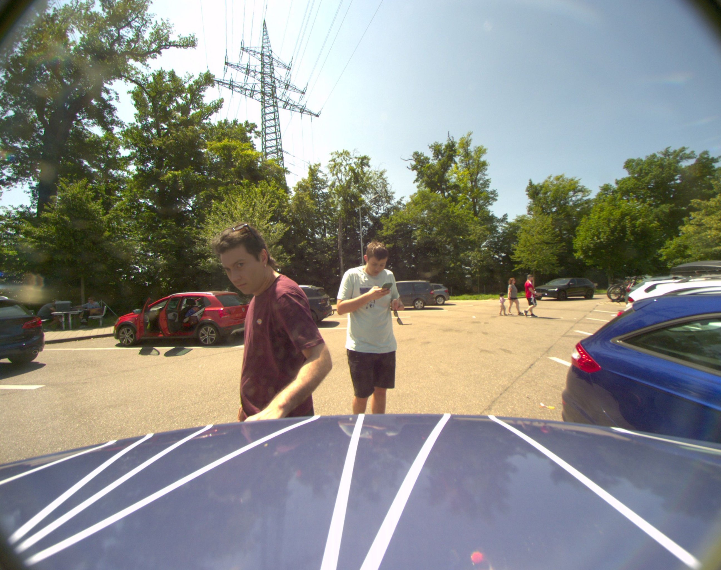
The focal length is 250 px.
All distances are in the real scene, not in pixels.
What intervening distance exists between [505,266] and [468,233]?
1173cm

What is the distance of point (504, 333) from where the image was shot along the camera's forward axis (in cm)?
817

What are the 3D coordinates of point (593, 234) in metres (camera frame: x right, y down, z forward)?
(22.96, -5.25, 25.07)

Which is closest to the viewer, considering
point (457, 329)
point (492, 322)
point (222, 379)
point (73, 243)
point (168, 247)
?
point (222, 379)

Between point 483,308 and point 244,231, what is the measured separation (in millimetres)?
16073

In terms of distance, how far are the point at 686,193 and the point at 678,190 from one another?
128 centimetres

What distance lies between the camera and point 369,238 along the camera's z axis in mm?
27502

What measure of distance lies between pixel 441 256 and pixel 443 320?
20.2 m

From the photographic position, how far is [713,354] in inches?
48.8

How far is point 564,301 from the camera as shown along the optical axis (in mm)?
17871

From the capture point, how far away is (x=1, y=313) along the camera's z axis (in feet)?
18.3

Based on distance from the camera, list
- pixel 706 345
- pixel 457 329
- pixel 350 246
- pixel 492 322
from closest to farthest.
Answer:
pixel 706 345
pixel 457 329
pixel 492 322
pixel 350 246

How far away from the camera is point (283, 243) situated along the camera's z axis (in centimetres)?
2347

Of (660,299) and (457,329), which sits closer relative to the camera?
(660,299)

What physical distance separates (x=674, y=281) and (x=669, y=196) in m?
68.7

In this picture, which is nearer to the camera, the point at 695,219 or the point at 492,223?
the point at 695,219

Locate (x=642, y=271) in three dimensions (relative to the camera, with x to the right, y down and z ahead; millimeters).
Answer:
(41494, -2373, 37362)

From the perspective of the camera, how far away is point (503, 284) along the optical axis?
35662 mm

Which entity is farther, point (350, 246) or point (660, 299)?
point (350, 246)

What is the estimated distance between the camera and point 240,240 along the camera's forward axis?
14.8 m

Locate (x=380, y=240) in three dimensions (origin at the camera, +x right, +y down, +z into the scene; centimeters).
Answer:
(198, -494, 2663)

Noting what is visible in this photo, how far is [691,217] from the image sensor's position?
48.4ft

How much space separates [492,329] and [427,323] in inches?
95.3
